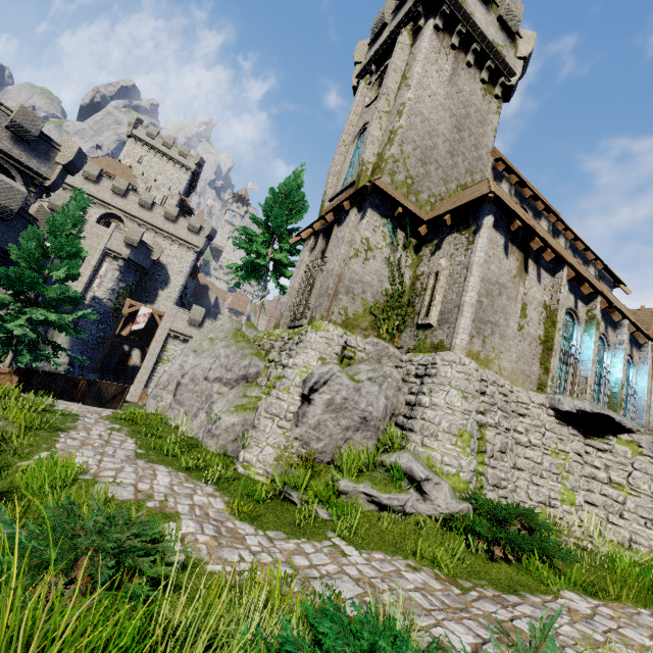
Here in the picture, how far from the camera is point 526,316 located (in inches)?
495

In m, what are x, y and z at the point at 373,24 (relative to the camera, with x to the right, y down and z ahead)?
(2.85, -18.09, 19.59)

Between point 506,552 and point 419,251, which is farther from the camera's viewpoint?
point 419,251

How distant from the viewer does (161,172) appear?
53375 mm

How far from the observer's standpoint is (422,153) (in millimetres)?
14633

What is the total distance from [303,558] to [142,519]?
2.53 meters

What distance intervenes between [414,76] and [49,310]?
806 inches

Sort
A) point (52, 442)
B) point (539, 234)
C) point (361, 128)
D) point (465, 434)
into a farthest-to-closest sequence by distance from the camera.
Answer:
point (361, 128)
point (539, 234)
point (465, 434)
point (52, 442)

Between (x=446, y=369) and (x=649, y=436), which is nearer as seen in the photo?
(x=446, y=369)

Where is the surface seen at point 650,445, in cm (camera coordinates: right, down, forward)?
(1013, 372, 1021)

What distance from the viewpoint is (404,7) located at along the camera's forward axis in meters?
17.3

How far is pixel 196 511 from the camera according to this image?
18.5ft

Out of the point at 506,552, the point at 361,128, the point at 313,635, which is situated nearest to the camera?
the point at 313,635

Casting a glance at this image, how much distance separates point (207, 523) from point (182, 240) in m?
43.5

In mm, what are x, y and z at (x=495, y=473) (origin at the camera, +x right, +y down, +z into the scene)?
(4897, 4276, 9469)

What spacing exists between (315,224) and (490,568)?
549 inches

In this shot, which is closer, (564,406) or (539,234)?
(564,406)

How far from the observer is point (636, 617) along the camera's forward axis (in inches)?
194

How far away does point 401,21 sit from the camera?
16891 millimetres

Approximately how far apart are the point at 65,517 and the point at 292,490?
15.5 ft

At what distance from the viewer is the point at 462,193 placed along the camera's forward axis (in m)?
14.8

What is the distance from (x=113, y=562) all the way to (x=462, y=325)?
10111 millimetres

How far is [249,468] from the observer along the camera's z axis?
8859 mm
